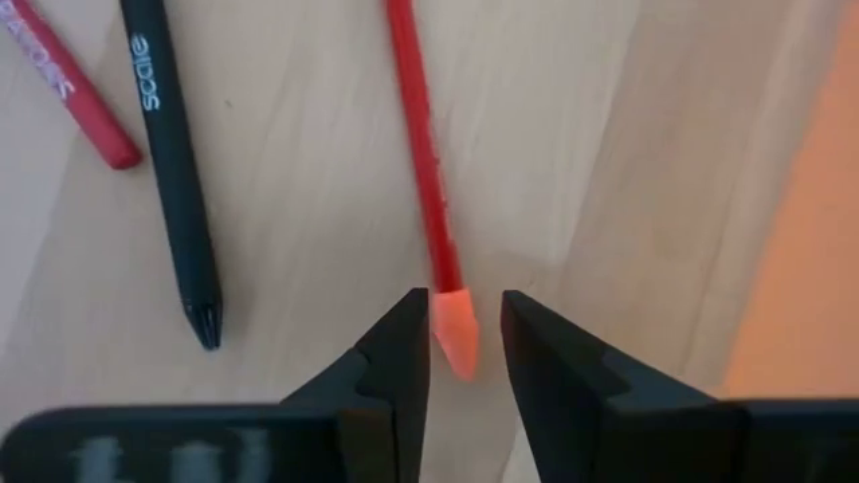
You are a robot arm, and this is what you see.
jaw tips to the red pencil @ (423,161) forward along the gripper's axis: 2.8 cm
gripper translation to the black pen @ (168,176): left: 7.8 cm, then up: 3.1 cm, then forward: 1.5 cm
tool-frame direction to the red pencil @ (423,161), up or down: up
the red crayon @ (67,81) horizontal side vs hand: left
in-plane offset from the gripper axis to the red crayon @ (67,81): left: 10.5 cm, then up: 5.4 cm
